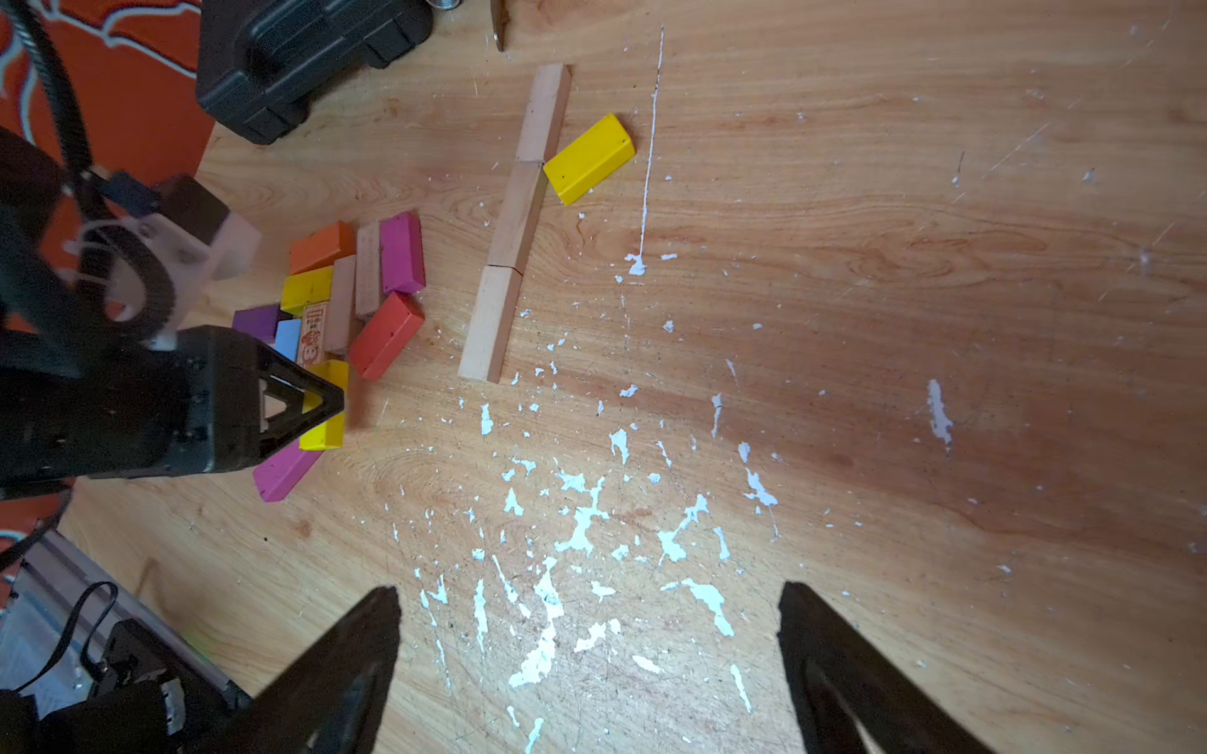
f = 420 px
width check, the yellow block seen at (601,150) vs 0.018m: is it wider yep
